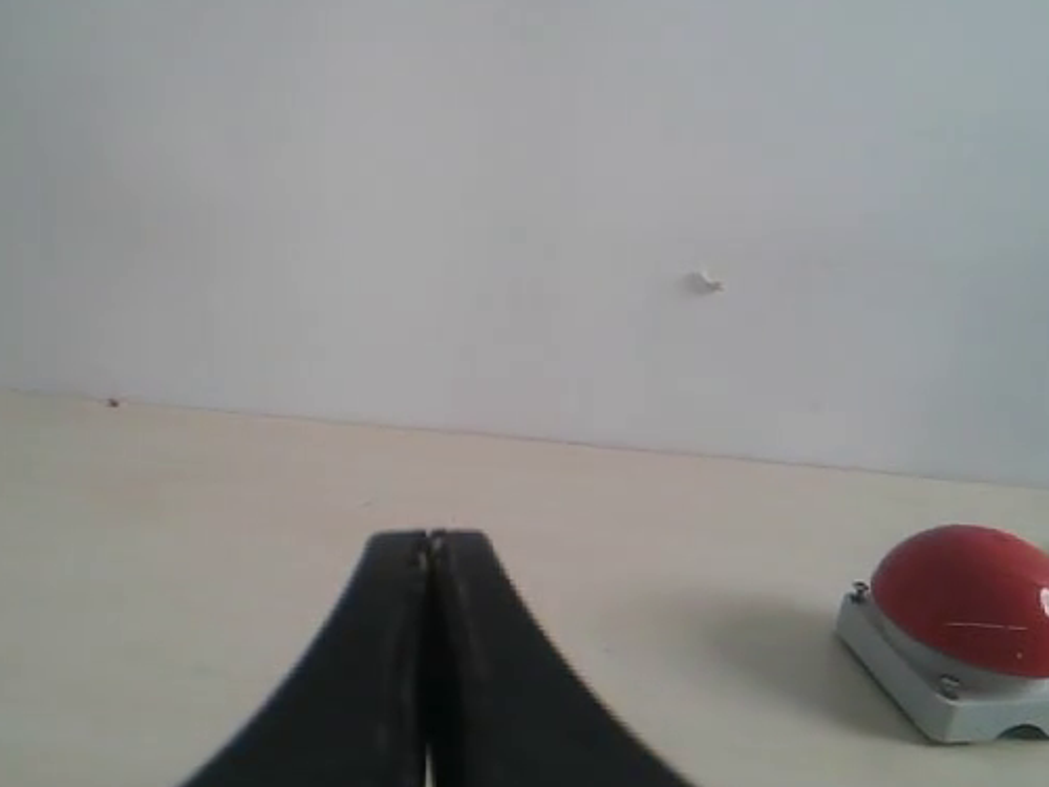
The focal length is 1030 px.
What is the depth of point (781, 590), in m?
0.56
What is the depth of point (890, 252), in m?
0.65
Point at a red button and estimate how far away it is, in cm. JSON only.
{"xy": [974, 592], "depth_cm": 44.2}
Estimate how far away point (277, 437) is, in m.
0.69
